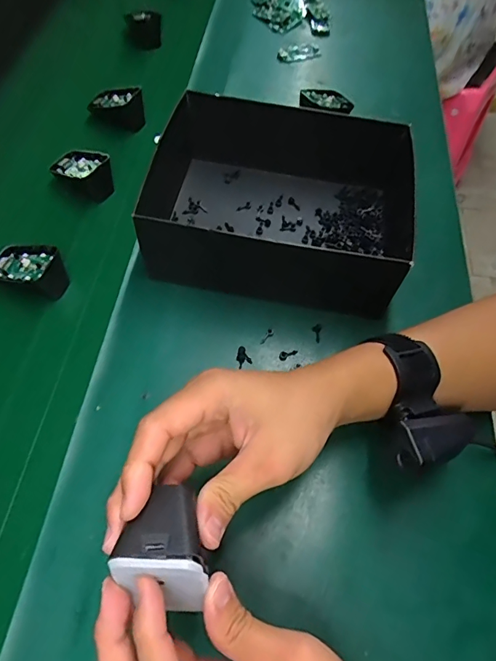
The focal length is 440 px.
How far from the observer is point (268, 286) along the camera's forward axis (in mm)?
407

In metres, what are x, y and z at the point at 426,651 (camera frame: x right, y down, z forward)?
(0.121, 0.219, 0.300)

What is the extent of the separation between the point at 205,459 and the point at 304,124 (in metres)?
0.355

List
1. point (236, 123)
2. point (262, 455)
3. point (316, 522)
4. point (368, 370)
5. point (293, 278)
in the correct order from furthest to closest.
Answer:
point (236, 123), point (293, 278), point (316, 522), point (368, 370), point (262, 455)

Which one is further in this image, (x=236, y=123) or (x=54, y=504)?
(x=236, y=123)

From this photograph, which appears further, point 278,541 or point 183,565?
point 278,541

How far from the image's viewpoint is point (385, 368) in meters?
0.299

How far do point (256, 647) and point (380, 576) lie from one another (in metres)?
0.147

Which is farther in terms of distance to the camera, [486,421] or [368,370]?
[486,421]

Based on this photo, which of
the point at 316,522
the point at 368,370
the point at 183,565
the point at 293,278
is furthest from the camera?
the point at 293,278

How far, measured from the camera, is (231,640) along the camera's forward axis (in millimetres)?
213

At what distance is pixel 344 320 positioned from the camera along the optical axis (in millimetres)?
417

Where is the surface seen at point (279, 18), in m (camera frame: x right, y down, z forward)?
(0.051, -0.511, 0.719)

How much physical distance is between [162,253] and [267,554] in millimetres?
258

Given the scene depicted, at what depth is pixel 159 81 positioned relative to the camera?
0.636m

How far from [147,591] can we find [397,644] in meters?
0.205

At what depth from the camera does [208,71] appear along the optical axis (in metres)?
0.619

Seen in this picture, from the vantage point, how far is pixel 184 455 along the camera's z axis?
0.279m

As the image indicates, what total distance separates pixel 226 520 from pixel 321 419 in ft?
0.260

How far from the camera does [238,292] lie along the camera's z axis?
0.422 m

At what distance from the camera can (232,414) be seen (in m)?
0.243

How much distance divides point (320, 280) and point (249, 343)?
0.281 feet

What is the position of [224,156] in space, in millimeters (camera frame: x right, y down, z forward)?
(-27, -199, 501)
